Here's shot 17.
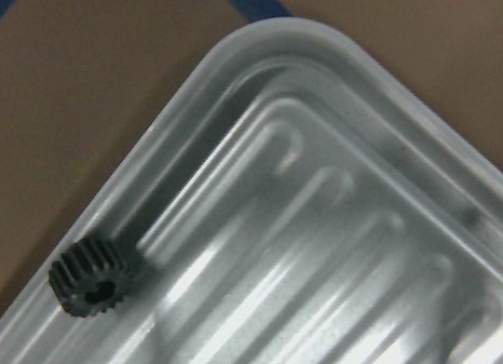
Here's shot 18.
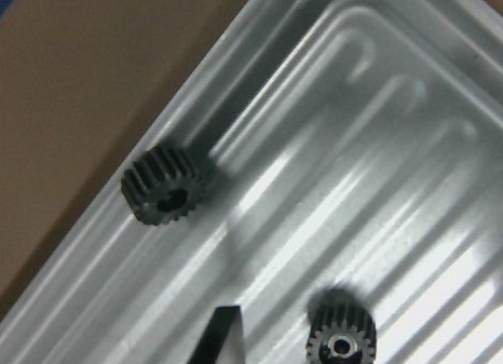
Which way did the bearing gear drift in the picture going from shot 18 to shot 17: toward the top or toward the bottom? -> toward the bottom
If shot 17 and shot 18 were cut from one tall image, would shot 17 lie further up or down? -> up
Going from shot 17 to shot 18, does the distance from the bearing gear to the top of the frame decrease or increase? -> decrease
